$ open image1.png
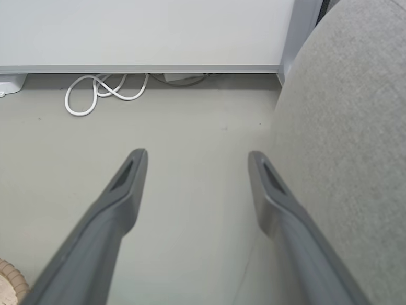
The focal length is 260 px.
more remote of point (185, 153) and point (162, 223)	point (185, 153)
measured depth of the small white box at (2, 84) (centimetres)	61.9
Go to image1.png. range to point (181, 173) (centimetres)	47.8
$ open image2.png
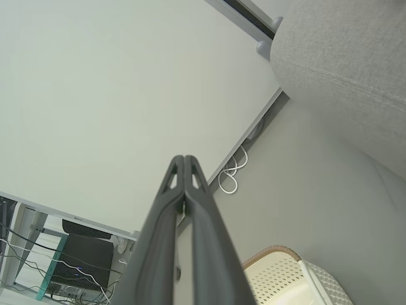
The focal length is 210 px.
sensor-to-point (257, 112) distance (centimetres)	79.7
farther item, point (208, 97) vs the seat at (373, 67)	point (208, 97)
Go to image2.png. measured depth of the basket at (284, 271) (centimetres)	47.4
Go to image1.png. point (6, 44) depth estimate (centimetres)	53.8
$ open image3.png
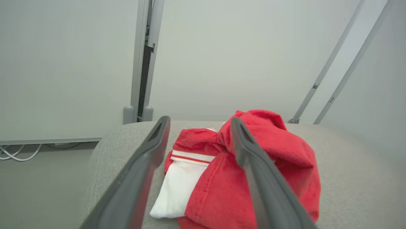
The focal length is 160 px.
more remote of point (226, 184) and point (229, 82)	point (229, 82)
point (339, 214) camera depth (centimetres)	26.1
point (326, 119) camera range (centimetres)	100.7
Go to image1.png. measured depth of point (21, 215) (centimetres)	41.6
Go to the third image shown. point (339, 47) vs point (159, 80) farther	point (339, 47)
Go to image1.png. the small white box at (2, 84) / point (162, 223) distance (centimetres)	56.5
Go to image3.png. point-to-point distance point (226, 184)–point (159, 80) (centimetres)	55.4
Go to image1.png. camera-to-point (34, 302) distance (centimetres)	5.4
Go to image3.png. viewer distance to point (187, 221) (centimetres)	18.0
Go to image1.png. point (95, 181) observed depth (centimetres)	46.3
